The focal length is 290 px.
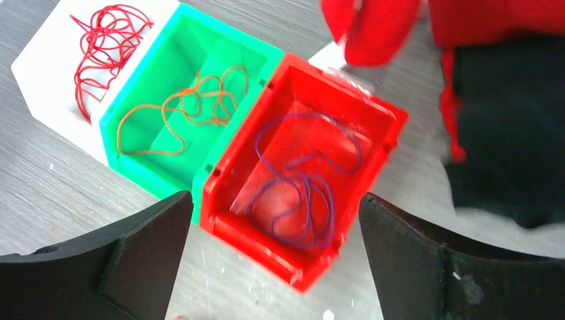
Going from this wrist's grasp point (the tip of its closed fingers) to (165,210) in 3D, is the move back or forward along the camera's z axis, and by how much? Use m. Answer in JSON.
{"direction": "back", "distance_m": 0.033}

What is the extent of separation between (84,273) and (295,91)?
0.261 m

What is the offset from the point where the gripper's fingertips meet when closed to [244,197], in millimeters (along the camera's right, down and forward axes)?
(-34, 19, 165)

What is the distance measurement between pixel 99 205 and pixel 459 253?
14.51 inches

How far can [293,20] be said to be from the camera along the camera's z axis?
0.350 m

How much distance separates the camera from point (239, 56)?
0.967 ft

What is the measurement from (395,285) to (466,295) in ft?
0.137

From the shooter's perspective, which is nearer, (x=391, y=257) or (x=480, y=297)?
(x=480, y=297)

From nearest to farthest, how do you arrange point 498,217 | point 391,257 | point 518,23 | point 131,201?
point 391,257, point 518,23, point 498,217, point 131,201

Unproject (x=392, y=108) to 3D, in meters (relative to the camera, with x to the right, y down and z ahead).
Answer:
(0.094, -0.046, 0.238)

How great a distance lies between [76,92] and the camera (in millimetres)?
349

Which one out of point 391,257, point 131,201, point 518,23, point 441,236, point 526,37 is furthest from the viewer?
point 131,201

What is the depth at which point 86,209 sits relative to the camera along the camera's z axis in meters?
0.336

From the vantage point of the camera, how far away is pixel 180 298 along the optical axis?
30.6 centimetres

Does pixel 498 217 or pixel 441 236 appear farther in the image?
pixel 498 217

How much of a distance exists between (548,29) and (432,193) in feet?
0.538

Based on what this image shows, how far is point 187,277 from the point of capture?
308mm

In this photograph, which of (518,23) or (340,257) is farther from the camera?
(340,257)

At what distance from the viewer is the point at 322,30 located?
0.344 metres

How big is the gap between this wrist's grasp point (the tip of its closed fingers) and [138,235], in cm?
7.1

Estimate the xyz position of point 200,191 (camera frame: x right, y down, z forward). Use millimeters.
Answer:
(-67, 24, 248)

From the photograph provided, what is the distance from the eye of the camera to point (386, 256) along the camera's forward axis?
11.2 cm

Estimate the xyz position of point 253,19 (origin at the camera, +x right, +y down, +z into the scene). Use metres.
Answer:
(-0.032, -0.180, 0.357)

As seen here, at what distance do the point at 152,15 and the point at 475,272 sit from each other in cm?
34.7

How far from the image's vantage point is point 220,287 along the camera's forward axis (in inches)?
11.93

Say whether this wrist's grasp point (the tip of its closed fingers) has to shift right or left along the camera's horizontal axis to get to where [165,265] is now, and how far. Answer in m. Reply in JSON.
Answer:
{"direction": "left", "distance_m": 0.043}

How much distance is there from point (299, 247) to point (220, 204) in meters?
0.094
